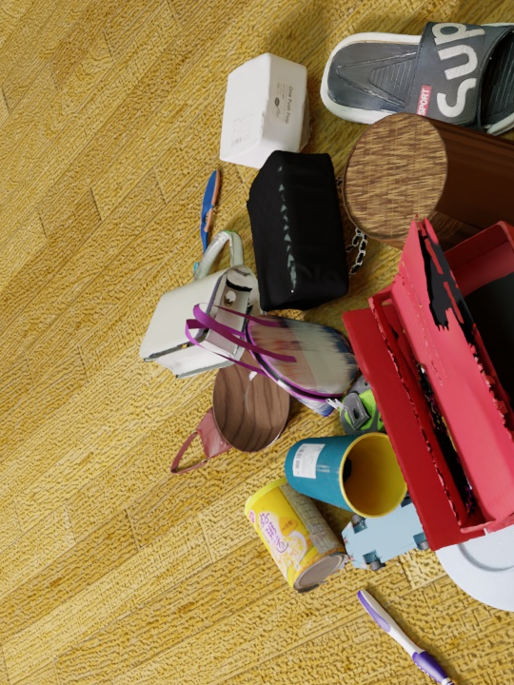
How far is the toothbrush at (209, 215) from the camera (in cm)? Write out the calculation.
Edge pixels: (217, 169), (201, 250)
True size across the line of sight ≈ 10.0 cm
Size in the image = √((217 − 201)² + (250 − 169)²) = 83 px
Focal length ≈ 870 px
Depth = focal length × true size / size in the image = 870 × 10.0 / 83 = 104.8 cm
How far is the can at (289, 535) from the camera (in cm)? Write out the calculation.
Edge pixels: (264, 486), (326, 580)
True size across the line of sight ≈ 11.6 cm
Size in the image = √((326 − 264)² + (580 − 486)²) = 113 px
Depth = focal length × true size / size in the image = 870 × 11.6 / 113 = 89.3 cm
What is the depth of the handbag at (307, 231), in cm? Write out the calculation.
Edge pixels: (285, 151), (307, 310)
True size across the line of sight ≈ 16.9 cm
Size in the image = √((307 − 285)² + (310 − 151)²) = 161 px
Depth = focal length × true size / size in the image = 870 × 16.9 / 161 = 91.3 cm
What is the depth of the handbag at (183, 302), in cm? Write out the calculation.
Edge pixels: (236, 232), (178, 378)
True size across the line of sight ≈ 18.0 cm
Size in the image = √((236 − 178)² + (378 − 232)²) = 157 px
Depth = focal length × true size / size in the image = 870 × 18.0 / 157 = 99.7 cm
